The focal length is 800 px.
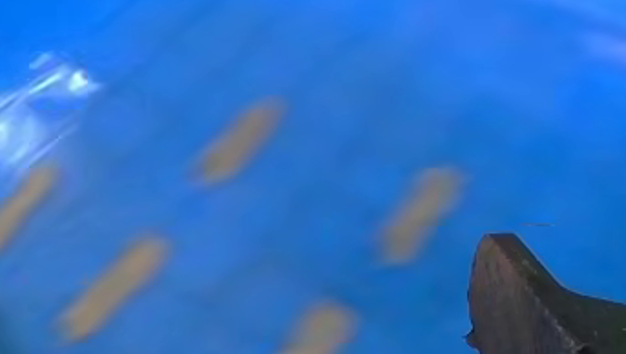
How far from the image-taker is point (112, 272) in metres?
0.266

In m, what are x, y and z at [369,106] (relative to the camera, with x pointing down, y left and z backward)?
(-0.028, -0.021, -0.333)

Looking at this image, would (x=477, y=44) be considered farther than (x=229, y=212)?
Yes

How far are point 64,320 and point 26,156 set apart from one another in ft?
0.259

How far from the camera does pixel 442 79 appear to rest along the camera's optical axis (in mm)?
345

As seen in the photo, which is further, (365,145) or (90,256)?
(365,145)

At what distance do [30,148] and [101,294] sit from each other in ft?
0.252

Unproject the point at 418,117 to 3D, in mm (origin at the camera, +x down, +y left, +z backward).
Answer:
(-23, -40, -331)

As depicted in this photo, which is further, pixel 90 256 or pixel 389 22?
pixel 389 22

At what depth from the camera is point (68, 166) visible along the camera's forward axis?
0.296m

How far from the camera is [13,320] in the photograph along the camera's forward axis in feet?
0.815

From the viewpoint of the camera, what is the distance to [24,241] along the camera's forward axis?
0.270 metres

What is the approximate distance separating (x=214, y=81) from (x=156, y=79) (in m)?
0.025

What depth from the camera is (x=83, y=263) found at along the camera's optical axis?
0.266 meters

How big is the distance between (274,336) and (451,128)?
11.9 centimetres

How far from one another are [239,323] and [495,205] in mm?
105

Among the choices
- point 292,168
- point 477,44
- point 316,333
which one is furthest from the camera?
point 477,44

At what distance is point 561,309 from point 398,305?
13.8 cm

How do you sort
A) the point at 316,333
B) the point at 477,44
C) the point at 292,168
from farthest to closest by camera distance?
the point at 477,44 → the point at 292,168 → the point at 316,333

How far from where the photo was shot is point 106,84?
328 millimetres

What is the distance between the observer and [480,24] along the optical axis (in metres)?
0.369

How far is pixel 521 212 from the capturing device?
0.301 meters

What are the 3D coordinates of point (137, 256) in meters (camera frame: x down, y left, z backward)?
(0.028, 0.061, -0.271)
